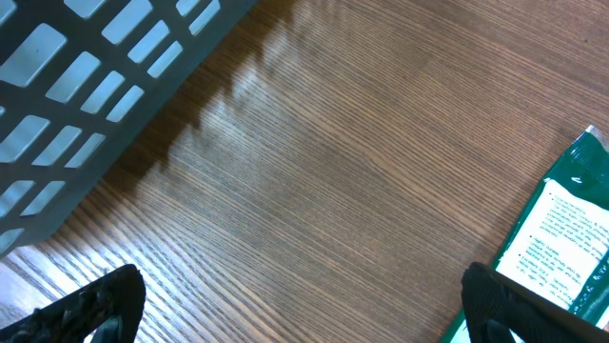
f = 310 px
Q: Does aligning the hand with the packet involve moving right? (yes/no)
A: Yes.
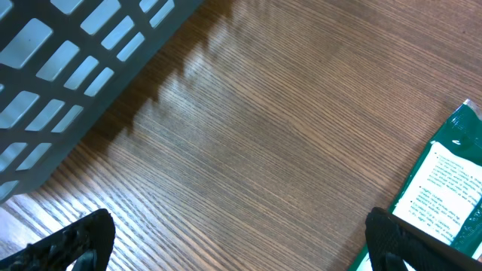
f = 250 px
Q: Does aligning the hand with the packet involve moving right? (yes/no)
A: Yes.
